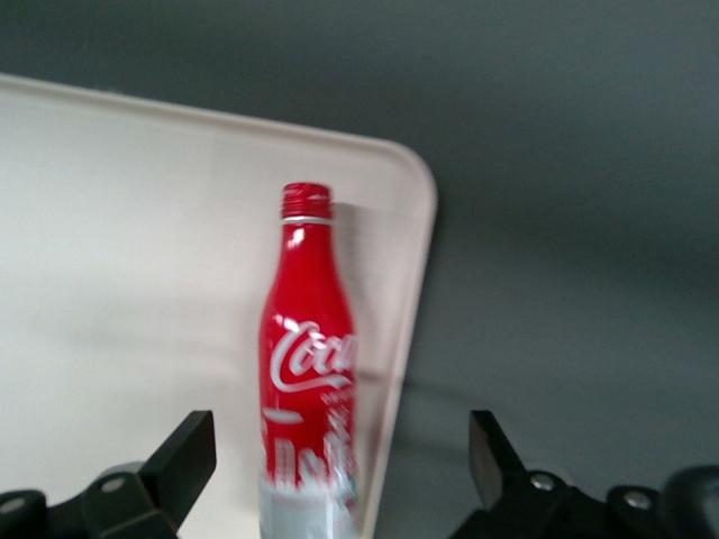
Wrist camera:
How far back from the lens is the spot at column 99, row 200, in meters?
approx. 0.281 m

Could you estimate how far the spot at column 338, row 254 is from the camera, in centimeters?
approx. 27.6 cm

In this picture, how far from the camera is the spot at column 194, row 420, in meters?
approx. 0.131 m

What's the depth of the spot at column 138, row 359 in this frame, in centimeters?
approx. 27.6 cm

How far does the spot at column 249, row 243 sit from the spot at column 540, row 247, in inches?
approx. 7.3 in

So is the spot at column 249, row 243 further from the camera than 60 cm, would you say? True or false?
false

